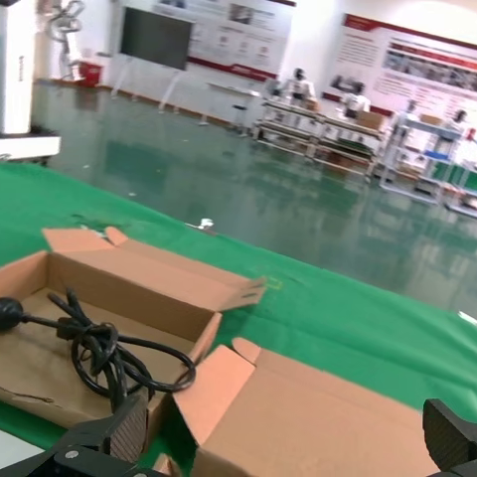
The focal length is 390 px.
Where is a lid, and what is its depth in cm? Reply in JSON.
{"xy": [178, 277], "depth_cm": 61.6}
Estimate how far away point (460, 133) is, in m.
5.798
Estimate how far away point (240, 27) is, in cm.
611.3
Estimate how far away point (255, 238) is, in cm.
328.3
